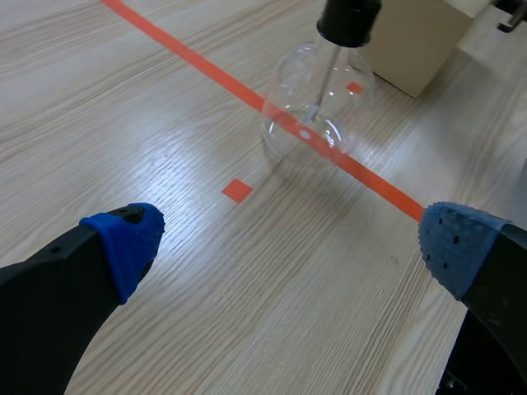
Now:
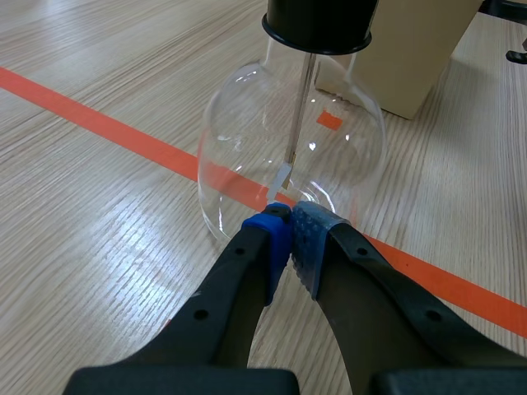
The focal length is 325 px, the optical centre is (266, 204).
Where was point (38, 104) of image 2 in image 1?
[161, 44]
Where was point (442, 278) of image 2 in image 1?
[398, 195]
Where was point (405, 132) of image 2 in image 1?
[408, 106]
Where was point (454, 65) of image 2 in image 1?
[470, 62]
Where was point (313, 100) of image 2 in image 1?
[336, 68]
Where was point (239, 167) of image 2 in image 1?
[287, 106]
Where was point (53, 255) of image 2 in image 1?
[175, 134]
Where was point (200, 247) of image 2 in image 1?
[254, 148]
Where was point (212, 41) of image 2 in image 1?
[281, 13]
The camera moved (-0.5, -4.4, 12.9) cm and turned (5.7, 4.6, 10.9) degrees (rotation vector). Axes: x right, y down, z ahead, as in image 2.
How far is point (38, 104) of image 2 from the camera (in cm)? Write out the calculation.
Same point in image 1: (161, 44)
Lens distortion: small
With the camera's turn undone = (161, 44) rotated by (-5.7, -4.6, -10.9) degrees = (111, 102)
Shift in x = 111 - 38 = 73 px
Pixels from centre = 111 - 266 = -155 px
Depth = (focal length * move right - pixels from centre * move ahead) / shift = (325 * (-0.5) - (-155) * 12.9) / 73 = (-162.5 - (-1999.5)) / 73 = 1837 / 73 = 25.2 cm
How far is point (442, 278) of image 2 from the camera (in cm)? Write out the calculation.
Same point in image 1: (398, 195)
Lens distortion: small
With the camera's turn undone = (398, 195) rotated by (-5.7, -4.6, -10.9) degrees = (368, 205)
Shift in x = 368 - 442 = -74 px
Pixels from centre = 368 - 266 = 102 px
Depth = (focal length * move right - pixels from centre * move ahead) / shift = (325 * (-0.5) - 102 * 12.9) / (-74) = (-162.5 - 1315.8) / (-74) = -1478.3 / (-74) = 20.0 cm
